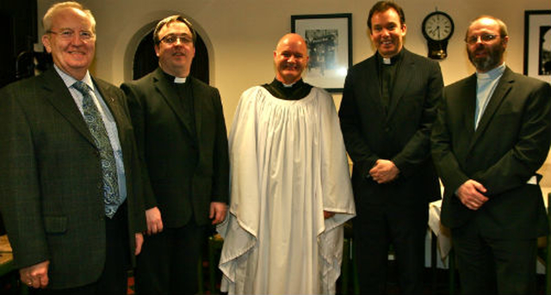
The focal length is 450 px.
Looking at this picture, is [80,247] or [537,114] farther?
[537,114]

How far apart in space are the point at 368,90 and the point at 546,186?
2158 millimetres

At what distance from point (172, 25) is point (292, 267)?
1.42m

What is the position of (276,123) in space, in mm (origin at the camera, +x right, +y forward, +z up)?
(7, 2451, 132)

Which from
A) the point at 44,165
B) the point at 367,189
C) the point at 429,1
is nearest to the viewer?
the point at 44,165

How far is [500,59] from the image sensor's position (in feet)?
6.82

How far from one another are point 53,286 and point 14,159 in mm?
468

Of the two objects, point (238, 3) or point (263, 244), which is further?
point (238, 3)

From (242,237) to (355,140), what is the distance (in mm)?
818

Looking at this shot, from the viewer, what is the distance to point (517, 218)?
195 centimetres

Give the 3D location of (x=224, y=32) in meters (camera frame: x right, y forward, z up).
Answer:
(-0.53, 4.60, 1.19)

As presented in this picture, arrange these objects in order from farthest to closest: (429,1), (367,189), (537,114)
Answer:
(429,1), (367,189), (537,114)

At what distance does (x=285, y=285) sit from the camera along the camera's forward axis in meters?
2.46

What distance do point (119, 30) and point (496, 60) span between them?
12.6ft

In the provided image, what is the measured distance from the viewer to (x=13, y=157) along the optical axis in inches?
57.4

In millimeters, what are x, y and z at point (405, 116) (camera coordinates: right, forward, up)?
(666, 2279, 158)

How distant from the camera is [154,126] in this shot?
2105mm

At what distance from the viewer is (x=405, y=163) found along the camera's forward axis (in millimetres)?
2211

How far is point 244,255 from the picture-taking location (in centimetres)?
253

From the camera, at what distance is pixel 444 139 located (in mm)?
2152

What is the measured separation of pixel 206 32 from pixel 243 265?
285 cm

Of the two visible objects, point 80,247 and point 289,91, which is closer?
point 80,247

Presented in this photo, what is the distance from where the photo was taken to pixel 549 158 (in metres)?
4.02
